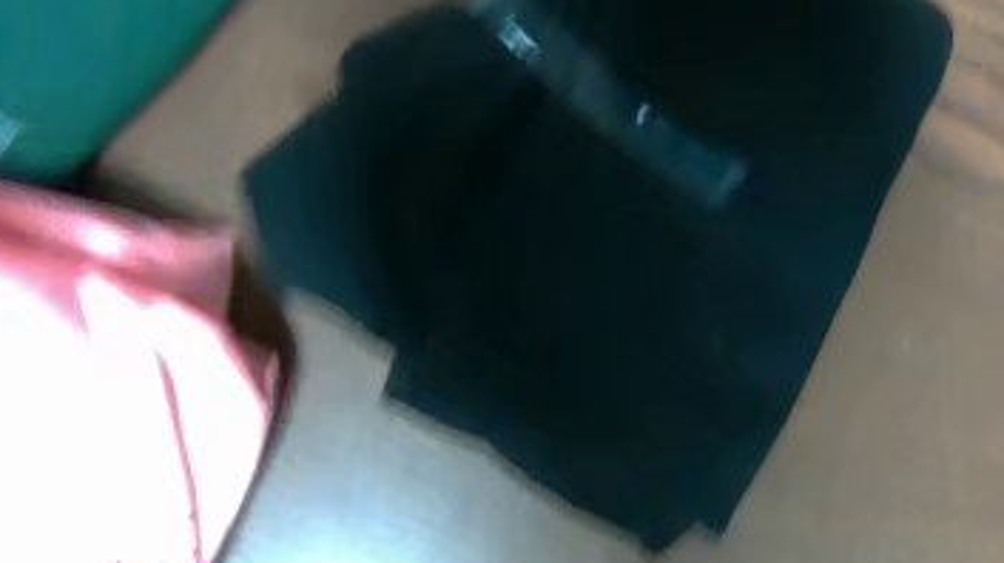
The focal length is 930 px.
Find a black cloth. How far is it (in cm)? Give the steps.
Location: (601, 308)
Edge pixels: (435, 10), (826, 326)
Size in the image = sqrt((826 - 435)^2 + (326 - 10)^2) = 503 px
Real size: about 13.0 cm
Distance from the camera = focal length * real size / size in the image = 930 * 13.0 / 503 = 24.0 cm
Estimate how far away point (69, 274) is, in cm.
21.6
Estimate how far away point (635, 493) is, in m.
0.233
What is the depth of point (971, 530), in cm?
29.2
